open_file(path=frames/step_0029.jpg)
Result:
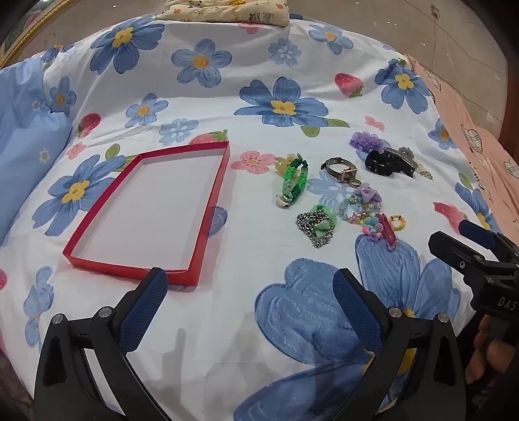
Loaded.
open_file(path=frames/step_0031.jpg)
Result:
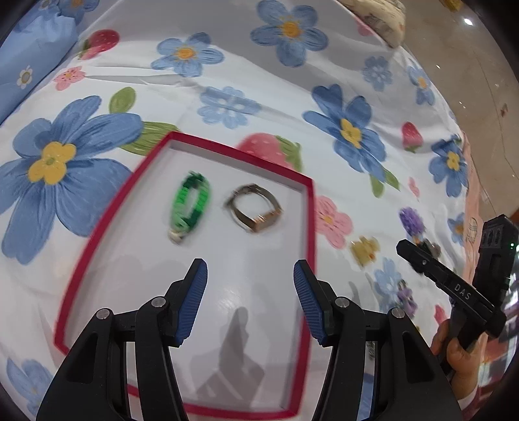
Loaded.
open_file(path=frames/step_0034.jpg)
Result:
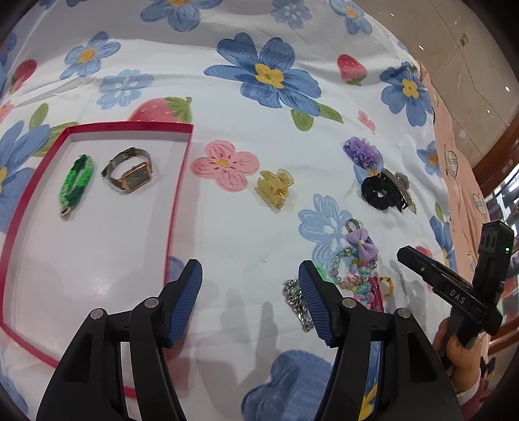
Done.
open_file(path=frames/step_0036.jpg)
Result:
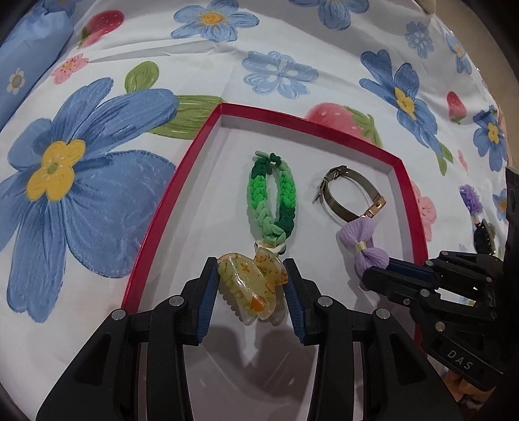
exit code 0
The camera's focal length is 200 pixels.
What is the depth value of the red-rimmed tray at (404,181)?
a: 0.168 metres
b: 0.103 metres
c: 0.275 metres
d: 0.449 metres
a
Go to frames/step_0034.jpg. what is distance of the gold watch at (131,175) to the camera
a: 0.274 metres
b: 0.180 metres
b
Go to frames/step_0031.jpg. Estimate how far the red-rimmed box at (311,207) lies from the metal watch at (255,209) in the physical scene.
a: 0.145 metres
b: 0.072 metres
b
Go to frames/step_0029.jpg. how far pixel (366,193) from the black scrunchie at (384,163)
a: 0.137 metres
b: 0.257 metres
a
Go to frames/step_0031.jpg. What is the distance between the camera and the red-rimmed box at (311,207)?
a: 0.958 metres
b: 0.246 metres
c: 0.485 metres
b
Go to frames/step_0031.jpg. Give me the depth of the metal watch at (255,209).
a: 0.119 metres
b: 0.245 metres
b
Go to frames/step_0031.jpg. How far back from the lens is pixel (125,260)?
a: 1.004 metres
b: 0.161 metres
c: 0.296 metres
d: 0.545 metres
b
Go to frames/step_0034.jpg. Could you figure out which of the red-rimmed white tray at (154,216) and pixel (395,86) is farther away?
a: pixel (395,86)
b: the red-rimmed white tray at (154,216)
a
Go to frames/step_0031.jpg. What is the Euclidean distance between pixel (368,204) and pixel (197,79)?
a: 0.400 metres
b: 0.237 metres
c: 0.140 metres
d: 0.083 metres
a
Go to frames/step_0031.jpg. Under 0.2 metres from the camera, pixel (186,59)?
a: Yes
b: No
b
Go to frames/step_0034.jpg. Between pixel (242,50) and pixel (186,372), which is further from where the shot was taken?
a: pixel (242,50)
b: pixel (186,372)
a
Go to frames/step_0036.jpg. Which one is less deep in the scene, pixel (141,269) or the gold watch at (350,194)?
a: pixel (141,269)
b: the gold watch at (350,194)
a
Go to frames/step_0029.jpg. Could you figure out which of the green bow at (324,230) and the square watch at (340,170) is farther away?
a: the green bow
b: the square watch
b
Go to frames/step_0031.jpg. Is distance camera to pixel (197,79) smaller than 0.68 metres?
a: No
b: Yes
b
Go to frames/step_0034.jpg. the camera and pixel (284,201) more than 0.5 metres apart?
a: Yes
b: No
b
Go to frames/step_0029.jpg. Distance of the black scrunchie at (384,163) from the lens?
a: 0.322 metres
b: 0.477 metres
a
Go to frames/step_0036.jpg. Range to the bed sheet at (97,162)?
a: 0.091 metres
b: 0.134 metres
b
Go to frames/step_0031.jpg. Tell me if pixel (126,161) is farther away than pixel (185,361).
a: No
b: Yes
b
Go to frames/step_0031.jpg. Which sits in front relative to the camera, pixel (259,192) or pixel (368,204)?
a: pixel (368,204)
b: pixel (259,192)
b
